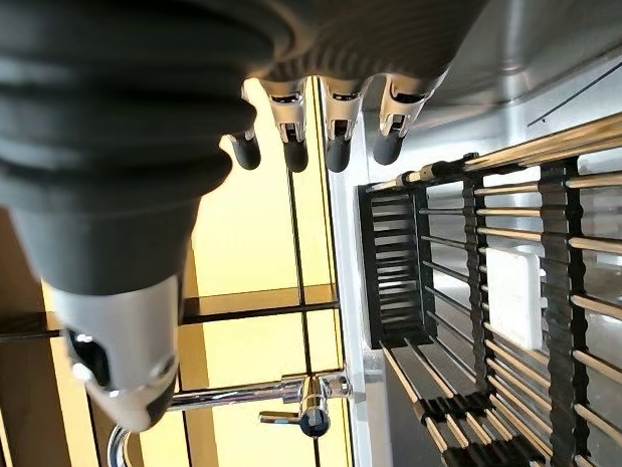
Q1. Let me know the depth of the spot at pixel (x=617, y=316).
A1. Roughly 14.7 centimeters.

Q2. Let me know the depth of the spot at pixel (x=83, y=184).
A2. Roughly 4.9 centimeters.

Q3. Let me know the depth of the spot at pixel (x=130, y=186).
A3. Roughly 5.2 centimeters.

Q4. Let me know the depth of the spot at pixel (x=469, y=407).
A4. Roughly 25.9 centimeters.

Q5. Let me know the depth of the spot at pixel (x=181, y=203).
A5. Roughly 6.1 centimeters.

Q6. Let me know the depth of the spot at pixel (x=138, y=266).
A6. Roughly 6.1 centimeters.

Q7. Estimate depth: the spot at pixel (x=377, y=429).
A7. Roughly 45.2 centimeters.

